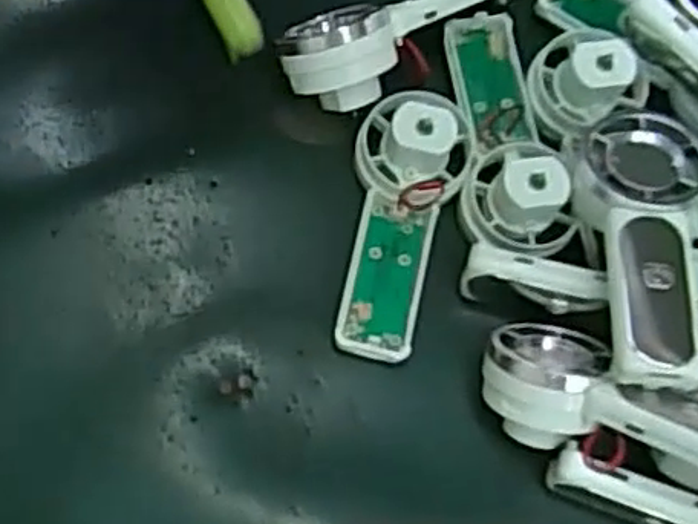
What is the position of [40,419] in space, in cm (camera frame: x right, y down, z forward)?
(-10.0, 5.1, 30.5)

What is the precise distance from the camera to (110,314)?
1.052 ft

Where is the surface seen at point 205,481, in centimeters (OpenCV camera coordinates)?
(-4.6, 7.0, 30.7)

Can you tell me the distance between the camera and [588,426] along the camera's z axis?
0.298m

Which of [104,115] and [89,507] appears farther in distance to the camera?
[104,115]

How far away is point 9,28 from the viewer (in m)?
0.350

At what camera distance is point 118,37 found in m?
0.354

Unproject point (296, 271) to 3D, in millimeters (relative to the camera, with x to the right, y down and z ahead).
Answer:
(-18, 3, 331)

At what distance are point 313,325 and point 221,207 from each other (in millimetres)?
54

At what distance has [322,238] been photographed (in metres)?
0.335

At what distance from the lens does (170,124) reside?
34.8 centimetres

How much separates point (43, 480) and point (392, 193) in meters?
0.150

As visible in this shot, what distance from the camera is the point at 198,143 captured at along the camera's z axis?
13.60 inches

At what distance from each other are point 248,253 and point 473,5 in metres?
0.120

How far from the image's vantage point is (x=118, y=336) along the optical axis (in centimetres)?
31.7

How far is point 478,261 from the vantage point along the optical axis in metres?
0.320

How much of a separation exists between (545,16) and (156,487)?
21.8 cm

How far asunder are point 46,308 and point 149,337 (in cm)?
3.7

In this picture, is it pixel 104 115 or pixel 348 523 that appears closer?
pixel 348 523

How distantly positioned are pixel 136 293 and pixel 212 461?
63mm

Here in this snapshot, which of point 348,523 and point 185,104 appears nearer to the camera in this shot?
point 348,523
